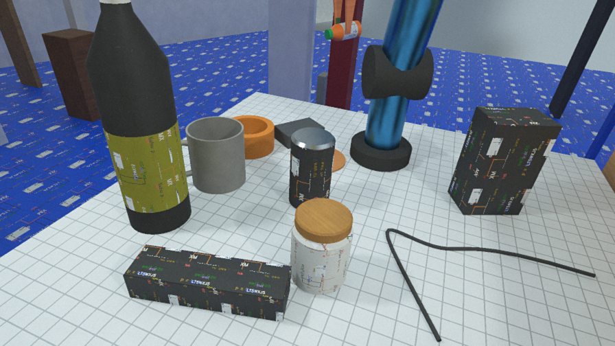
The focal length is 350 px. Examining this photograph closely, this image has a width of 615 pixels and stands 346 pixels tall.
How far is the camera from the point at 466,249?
0.508m

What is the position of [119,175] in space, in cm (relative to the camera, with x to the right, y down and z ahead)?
(-24.4, 0.3, 45.8)

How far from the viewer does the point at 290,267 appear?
415 mm

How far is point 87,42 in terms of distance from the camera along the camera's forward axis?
6.725 feet

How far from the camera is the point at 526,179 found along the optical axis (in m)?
0.548

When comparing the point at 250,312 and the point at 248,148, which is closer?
the point at 250,312

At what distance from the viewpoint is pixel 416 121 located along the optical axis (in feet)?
8.275

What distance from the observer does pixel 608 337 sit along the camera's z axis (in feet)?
1.334

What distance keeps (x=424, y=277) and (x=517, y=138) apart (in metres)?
0.241

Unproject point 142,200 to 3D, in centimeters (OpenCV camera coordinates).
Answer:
(-21.9, 3.7, 46.9)

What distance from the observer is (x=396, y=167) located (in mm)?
673

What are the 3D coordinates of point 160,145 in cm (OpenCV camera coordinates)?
(-18.2, -3.4, 44.0)

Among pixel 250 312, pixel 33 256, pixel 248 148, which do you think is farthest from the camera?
pixel 248 148

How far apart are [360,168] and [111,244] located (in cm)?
43.4

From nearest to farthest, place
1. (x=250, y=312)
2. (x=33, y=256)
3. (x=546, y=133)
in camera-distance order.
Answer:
(x=250, y=312) → (x=33, y=256) → (x=546, y=133)

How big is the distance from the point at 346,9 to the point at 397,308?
879 millimetres

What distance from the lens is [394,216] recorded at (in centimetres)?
56.8

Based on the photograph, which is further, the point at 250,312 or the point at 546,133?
the point at 546,133

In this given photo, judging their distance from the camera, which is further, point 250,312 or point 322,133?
point 322,133

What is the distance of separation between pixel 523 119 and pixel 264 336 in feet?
1.504

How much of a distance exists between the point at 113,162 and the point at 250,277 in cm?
23.2

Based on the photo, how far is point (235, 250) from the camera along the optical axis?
1.596 feet

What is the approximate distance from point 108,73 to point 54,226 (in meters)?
0.267
